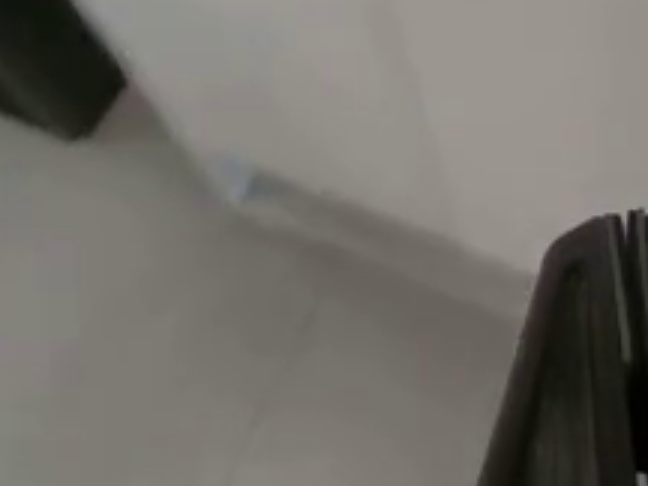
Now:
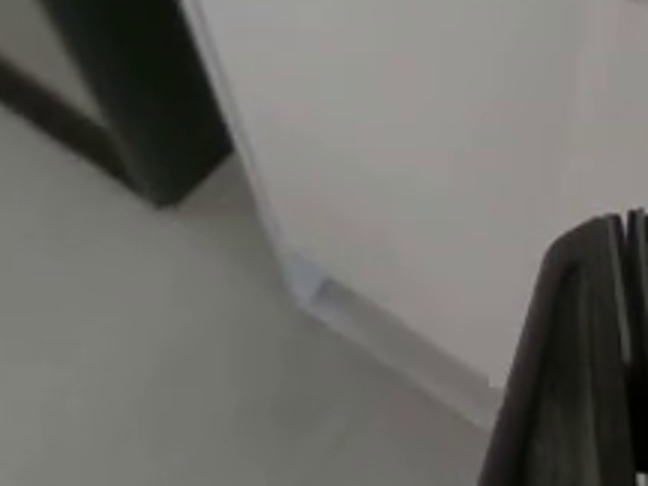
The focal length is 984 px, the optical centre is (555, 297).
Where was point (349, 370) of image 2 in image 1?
[295, 260]
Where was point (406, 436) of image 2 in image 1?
[365, 312]
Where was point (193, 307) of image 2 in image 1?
[129, 231]
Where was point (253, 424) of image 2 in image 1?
[214, 332]
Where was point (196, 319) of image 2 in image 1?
[134, 242]
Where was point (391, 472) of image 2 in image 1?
[358, 349]
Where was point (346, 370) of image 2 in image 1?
[292, 261]
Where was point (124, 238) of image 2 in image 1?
[44, 178]
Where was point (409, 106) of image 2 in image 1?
out of view
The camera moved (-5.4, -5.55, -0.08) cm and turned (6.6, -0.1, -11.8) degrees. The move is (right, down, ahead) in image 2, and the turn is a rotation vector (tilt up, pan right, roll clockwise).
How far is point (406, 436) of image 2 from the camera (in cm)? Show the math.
Match in image 1: (365, 312)
Lens distortion: small
Without the rotation = (365, 312) rotated by (-6.6, 0.1, 11.8) degrees = (355, 386)
Shift in x = 355 − 406 = -51 px
Pixels from centre = 355 − 555 = -200 px
Depth = (focal length × move right − pixels from centre × move ahead) / shift = (984 × (-5.4) − (-200) × (-0.08)) / (-51) = (-5313.6 − 16) / (-51) = -5329.6 / (-51) = 104.5 cm
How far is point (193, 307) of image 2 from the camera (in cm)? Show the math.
Match in image 1: (129, 231)
Lens distortion: small
Without the rotation = (129, 231) rotated by (-6.6, 0.1, 11.8) degrees = (144, 259)
Shift in x = 144 − 193 = -49 px
Pixels from centre = 144 − 555 = -411 px
Depth = (focal length × move right − pixels from centre × move ahead) / shift = (984 × (-5.4) − (-411) × (-0.08)) / (-49) = (-5313.6 − 32.88) / (-49) = -5346.48 / (-49) = 109.1 cm
